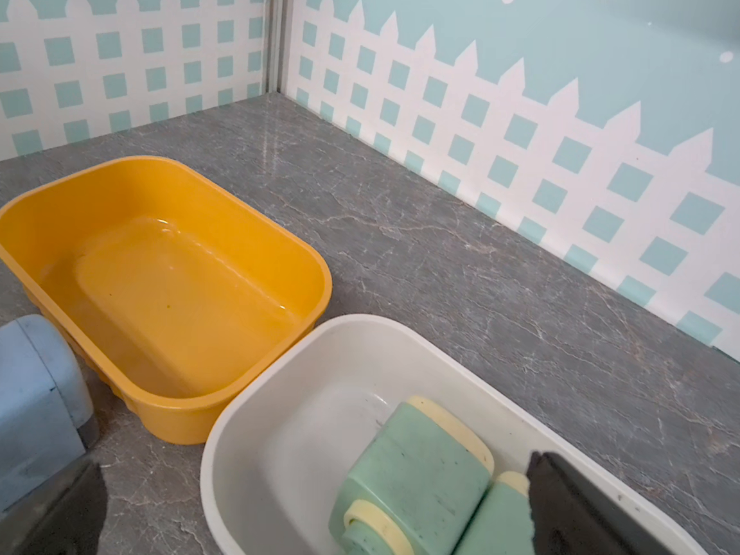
<question>Quick one: depth of the surface at (x=40, y=496)? Give it in meters. Reply in plain English.</question>
<answer>About 0.077 meters.</answer>
<question>Estimate how far from the lens the surface at (x=516, y=63) is. Give it in meters. Reply in plain English.</question>
<answer>Depth: 0.489 meters.</answer>
<question>Which is closer to the camera if you compare the surface at (x=267, y=457) and the surface at (x=243, y=408)? Reply in plain English.</question>
<answer>That would be the surface at (x=243, y=408).</answer>
